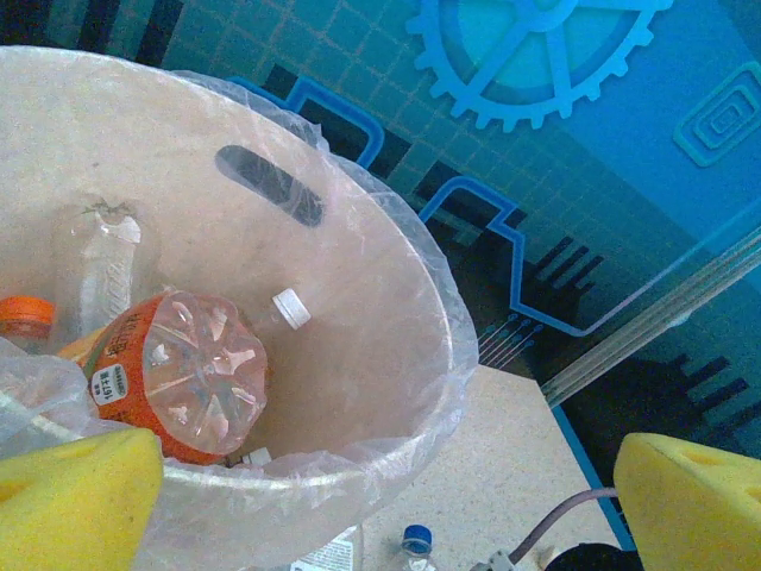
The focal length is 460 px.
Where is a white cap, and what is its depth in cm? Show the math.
Pixel: (287, 300)
Opposite edges: (281, 293), (303, 324)
Size in pixels = √((303 - 281)² + (324 - 293)²) = 38 px
True size ≈ 3.0 cm
Depth = focal length · true size / size in pixels = 460 · 3.0 / 38 = 36.3 cm
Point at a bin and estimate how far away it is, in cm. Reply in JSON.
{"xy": [263, 214], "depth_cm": 35.5}
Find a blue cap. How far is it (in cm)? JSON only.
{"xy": [419, 540], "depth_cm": 47.7}
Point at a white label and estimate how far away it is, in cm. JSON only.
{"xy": [109, 386], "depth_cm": 17.4}
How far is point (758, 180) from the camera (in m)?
0.69
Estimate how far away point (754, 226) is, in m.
0.76
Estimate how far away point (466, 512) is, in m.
0.60
